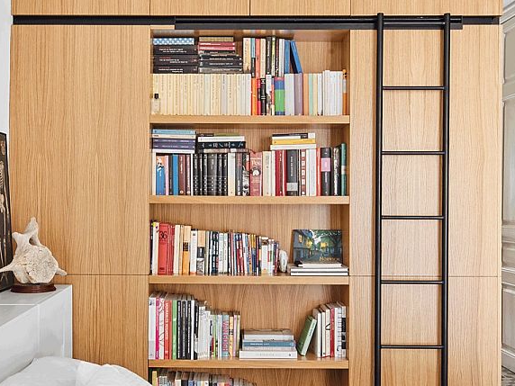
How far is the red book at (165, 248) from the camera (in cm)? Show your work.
Endpoints: (167, 223), (165, 275)
True size ≈ 23.4 cm
Size in pixels = √((167 − 165)² + (275 − 223)²) = 52 px
Focal length ≈ 820 px
Depth = focal length × true size ÷ size in pixels = 820 × 23.4 ÷ 52 = 369.0 cm
